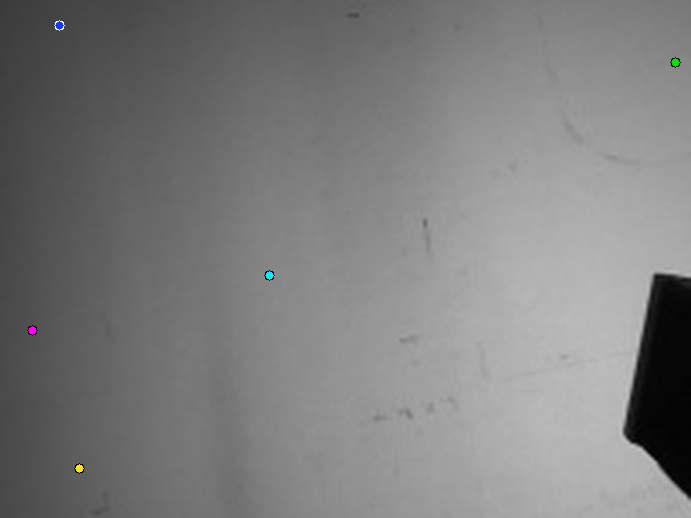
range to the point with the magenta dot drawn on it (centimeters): 25.3
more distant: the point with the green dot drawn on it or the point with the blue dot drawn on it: point with the green dot drawn on it
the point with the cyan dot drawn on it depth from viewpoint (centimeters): 27.5
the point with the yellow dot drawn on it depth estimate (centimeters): 25.4
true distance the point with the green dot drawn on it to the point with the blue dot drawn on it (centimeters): 24.6
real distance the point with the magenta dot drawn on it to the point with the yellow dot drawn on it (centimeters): 5.3
